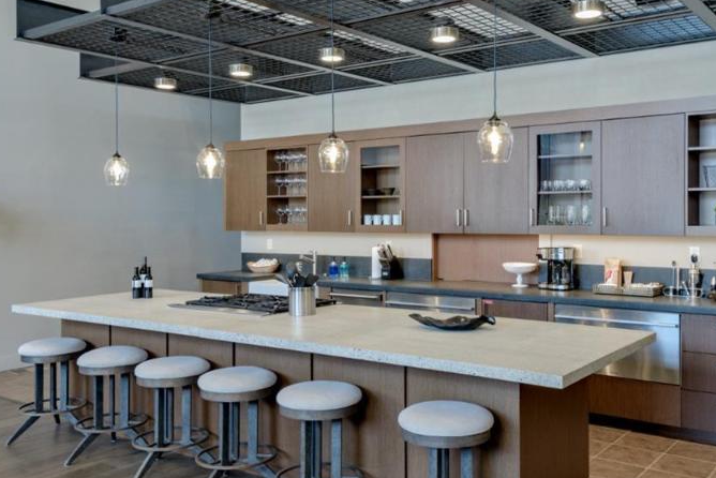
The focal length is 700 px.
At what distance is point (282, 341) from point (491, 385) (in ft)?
3.18

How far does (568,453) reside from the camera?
3.26 metres

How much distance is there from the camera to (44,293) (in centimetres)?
700

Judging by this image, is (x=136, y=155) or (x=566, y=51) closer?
(x=566, y=51)

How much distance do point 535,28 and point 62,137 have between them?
16.3 feet

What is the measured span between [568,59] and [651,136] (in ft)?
3.19

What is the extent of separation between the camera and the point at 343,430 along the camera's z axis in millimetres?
3384

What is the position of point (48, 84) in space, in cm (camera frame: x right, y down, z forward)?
(-296, -150, 697)

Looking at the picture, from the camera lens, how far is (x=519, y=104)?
559 centimetres

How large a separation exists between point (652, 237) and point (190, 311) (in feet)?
10.6

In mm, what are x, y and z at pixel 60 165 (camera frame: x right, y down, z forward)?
(-2893, -721, 7082)

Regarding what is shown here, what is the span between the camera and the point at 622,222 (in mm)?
4758

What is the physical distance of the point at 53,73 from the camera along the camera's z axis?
6988 mm

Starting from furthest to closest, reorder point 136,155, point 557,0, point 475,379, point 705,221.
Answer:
point 136,155
point 705,221
point 557,0
point 475,379

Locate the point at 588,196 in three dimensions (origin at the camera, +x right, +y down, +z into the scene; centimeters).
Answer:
(170, -31, 502)

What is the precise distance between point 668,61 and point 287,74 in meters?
2.97

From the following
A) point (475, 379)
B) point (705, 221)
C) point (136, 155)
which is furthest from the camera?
point (136, 155)

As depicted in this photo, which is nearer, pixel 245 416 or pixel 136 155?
pixel 245 416

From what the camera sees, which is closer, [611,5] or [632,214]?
[611,5]

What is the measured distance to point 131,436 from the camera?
4230 millimetres

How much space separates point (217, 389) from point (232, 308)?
90 cm

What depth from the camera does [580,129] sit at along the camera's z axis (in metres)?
4.98

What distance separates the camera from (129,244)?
25.4 feet
